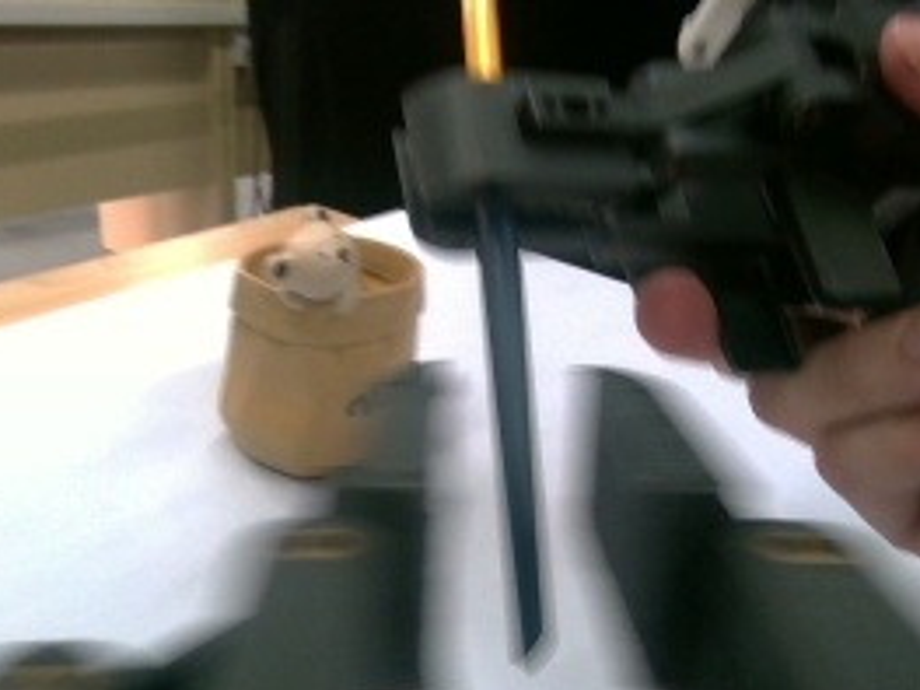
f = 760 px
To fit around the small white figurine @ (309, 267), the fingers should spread 3 cm.
